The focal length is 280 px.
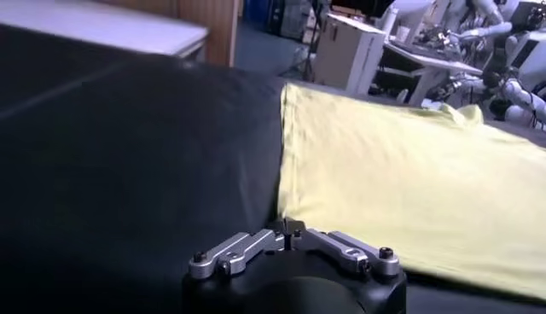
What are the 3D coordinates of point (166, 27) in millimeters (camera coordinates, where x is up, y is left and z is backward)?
(462, 380, -989)

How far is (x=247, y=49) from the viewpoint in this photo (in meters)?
4.345

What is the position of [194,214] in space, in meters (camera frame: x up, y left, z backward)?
(-0.054, 0.075, -0.266)

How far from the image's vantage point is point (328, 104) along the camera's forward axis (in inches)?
22.49

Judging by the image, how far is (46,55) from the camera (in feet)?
1.770

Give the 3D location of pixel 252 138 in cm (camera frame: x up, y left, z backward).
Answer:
(2.8, 3.2, -41.0)

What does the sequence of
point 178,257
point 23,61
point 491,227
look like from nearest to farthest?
point 178,257 → point 491,227 → point 23,61

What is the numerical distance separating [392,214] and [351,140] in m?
0.165

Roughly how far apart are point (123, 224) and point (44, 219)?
0.200ft

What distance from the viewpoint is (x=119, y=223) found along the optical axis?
242 mm

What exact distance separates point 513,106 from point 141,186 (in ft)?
7.330

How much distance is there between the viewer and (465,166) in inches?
17.72

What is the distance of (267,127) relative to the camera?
1.469 ft

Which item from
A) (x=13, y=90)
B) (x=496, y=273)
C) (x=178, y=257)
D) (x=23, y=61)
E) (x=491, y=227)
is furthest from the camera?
(x=23, y=61)

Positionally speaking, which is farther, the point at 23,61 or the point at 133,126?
the point at 23,61

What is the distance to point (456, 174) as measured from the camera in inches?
16.66

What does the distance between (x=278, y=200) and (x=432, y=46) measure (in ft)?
8.949

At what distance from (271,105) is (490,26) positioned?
2644mm

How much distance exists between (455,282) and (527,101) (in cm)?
178.1

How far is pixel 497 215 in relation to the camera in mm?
351

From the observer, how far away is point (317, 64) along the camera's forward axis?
1.818 meters

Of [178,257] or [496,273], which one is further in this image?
[496,273]
